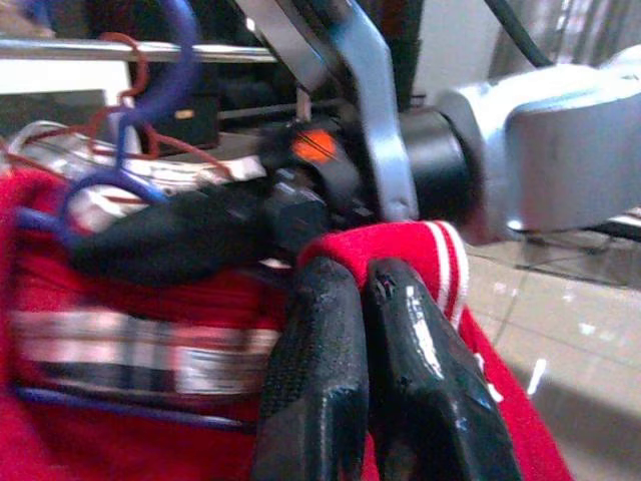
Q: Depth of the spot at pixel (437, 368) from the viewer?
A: Roughly 60 mm
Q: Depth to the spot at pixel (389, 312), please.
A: Roughly 69 mm
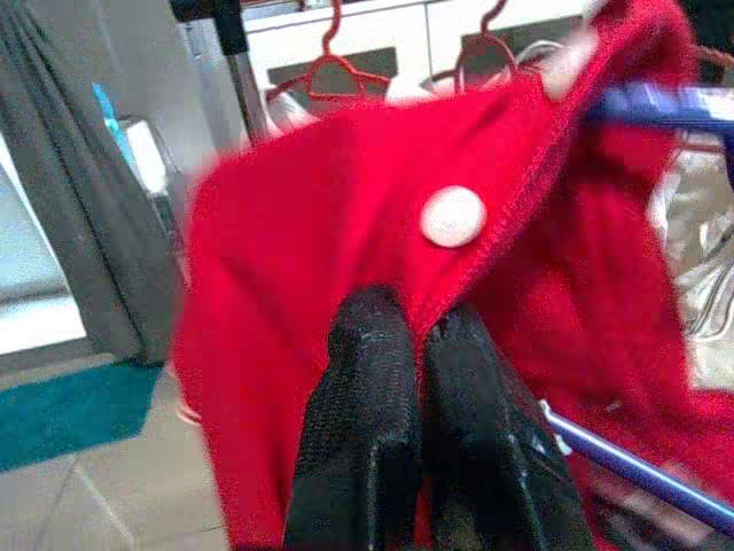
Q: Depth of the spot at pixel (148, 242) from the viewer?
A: Roughly 1114 mm
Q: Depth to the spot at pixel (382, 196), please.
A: Roughly 103 mm
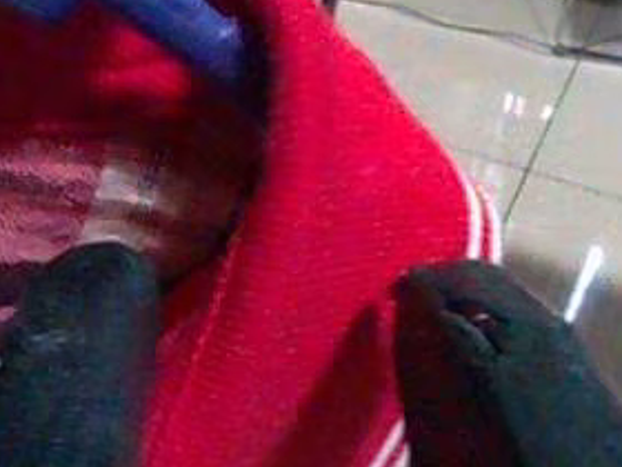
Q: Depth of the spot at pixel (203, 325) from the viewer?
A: Roughly 105 mm
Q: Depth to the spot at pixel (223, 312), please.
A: Roughly 101 mm
